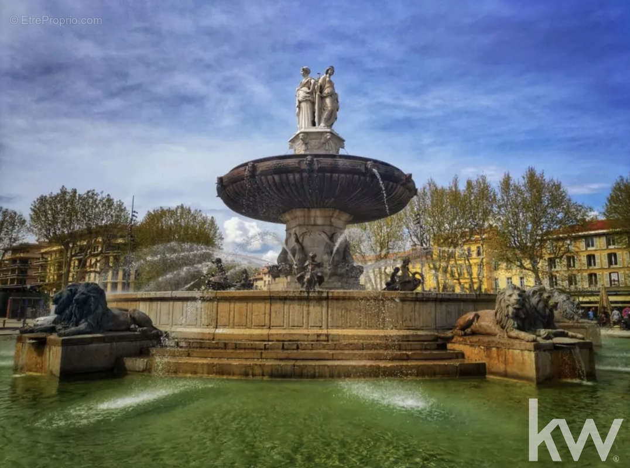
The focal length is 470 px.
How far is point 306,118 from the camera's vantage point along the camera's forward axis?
14805mm

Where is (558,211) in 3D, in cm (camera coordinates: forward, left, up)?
(2898, -1507, 140)

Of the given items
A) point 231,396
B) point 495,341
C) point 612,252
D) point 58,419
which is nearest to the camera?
point 58,419

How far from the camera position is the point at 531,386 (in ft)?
21.9

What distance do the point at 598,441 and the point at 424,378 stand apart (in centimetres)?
307

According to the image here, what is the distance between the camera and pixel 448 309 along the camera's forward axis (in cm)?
966

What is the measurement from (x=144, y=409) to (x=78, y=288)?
390 centimetres

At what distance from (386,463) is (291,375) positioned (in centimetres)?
349

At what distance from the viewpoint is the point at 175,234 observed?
33.0m

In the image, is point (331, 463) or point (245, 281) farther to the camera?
point (245, 281)

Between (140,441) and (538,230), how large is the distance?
29.3 m

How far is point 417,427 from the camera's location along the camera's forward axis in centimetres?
464

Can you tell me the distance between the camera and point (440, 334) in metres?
8.72

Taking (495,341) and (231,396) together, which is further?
(495,341)

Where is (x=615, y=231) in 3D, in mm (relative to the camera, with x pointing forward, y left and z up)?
(30125, -19315, 170)

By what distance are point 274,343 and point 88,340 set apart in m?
2.99

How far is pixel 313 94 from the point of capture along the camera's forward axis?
14766mm

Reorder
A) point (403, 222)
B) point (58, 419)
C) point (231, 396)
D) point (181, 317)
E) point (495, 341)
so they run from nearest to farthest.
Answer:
1. point (58, 419)
2. point (231, 396)
3. point (495, 341)
4. point (181, 317)
5. point (403, 222)

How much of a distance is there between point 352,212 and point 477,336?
20.6 ft

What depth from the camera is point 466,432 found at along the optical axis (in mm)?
4527

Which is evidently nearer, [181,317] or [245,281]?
[181,317]

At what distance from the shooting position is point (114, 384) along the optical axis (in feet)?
22.3

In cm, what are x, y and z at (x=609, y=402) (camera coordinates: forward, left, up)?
(579, -365, -208)
